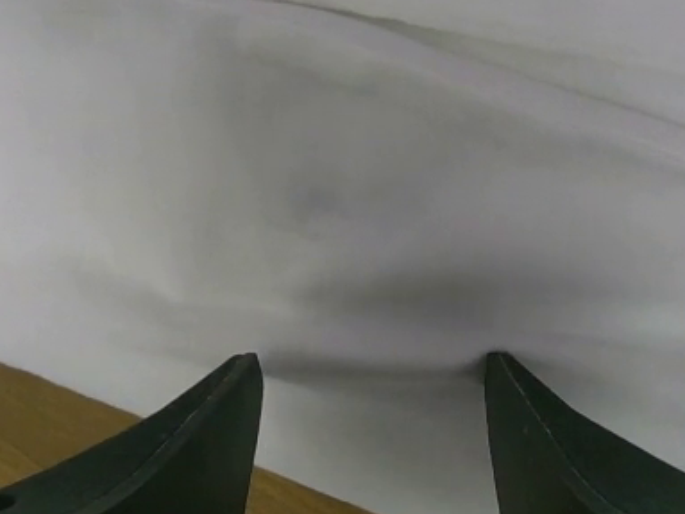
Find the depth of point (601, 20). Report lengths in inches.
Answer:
4.7 in.
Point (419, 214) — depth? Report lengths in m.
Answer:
0.143 m.
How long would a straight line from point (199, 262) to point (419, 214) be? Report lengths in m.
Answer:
0.054 m.
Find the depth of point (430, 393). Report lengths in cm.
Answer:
15.5 cm.
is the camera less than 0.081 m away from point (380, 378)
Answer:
No.
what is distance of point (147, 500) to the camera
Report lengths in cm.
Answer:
8.4 cm.
